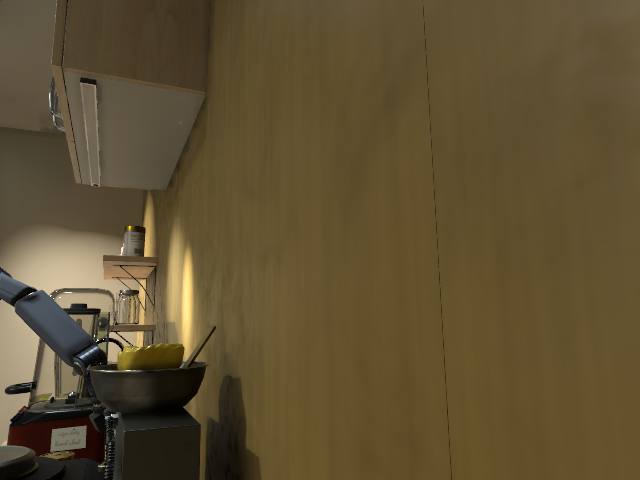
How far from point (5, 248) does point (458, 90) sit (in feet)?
10.712

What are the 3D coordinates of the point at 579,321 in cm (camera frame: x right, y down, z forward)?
(10.3, 3.2, 19.2)

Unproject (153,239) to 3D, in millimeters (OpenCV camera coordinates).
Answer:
(-762, -2, 2210)

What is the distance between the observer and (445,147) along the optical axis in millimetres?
277

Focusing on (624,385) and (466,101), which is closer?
(624,385)

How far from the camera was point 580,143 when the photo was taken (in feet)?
0.645

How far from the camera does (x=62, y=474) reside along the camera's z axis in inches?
24.34

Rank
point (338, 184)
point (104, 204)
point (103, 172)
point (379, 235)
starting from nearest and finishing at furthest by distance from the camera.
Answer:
point (379, 235) < point (338, 184) < point (103, 172) < point (104, 204)

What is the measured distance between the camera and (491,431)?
23.3 cm

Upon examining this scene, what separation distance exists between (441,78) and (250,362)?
1.487ft

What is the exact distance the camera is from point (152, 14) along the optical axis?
1.035 metres

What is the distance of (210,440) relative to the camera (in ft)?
2.700

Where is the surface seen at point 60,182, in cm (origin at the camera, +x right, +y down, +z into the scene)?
(-164.6, -36.5, 306.2)

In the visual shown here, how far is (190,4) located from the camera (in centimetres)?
107.3

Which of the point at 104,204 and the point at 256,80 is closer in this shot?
the point at 256,80

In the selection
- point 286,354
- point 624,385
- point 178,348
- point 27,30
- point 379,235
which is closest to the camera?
point 624,385

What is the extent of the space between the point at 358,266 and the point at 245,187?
14.66 inches

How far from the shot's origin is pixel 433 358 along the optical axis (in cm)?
27.7

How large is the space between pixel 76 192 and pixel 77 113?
2.176 meters

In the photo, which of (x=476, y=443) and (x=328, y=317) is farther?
(x=328, y=317)

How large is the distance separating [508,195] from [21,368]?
10.682 ft

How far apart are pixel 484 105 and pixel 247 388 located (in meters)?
0.496

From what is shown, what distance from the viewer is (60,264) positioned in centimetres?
298.4
